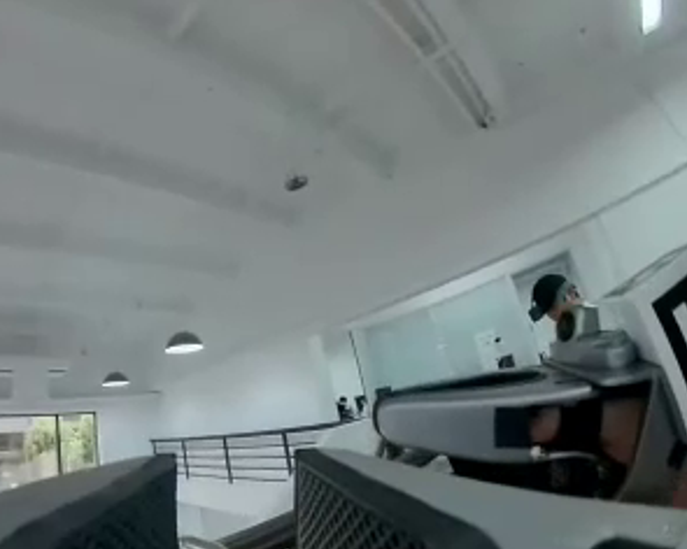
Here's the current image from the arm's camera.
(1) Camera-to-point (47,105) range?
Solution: Roughly 6.6 feet.
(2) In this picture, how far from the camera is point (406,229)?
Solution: Roughly 13.9 feet.
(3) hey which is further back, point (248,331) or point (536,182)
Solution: Point (248,331).
